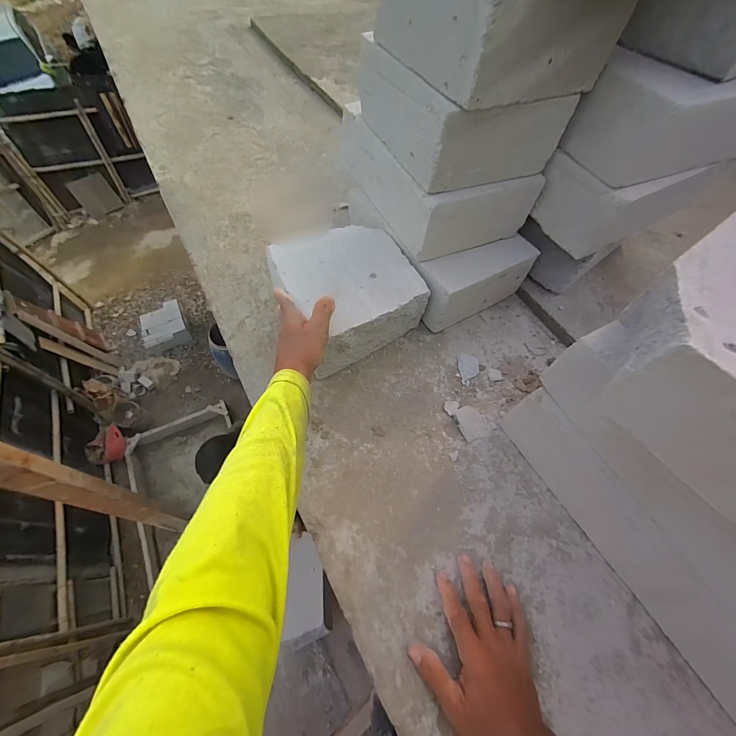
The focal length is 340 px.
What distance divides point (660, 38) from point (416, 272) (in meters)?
0.40

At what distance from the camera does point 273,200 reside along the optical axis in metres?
0.76

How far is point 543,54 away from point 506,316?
36.0 centimetres

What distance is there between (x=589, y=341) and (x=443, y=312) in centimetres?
22.5

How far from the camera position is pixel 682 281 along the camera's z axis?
0.26 meters

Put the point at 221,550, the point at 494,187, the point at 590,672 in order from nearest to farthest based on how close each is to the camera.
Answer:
the point at 221,550 → the point at 590,672 → the point at 494,187

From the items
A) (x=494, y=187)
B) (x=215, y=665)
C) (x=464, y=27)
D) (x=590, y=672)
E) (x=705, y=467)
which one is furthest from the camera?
(x=494, y=187)

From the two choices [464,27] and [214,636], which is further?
[464,27]

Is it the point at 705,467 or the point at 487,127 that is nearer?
the point at 705,467

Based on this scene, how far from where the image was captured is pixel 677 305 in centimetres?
25.1

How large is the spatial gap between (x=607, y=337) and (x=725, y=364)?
0.14 meters

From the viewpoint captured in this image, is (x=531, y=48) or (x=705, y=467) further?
(x=531, y=48)

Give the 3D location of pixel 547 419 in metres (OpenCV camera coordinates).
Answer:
(0.223, 0.064, 0.423)

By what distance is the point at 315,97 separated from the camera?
102.1 cm

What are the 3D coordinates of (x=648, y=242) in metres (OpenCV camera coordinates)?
(0.626, -0.281, 0.758)

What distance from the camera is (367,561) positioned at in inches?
16.11

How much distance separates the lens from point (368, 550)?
416mm

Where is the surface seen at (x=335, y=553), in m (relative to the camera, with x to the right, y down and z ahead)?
(-0.039, 0.224, 0.410)

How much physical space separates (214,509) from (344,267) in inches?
14.95

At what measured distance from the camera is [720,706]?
1.176 ft

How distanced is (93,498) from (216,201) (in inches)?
33.78

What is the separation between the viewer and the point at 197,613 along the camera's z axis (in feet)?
0.66

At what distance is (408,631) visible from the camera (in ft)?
1.24
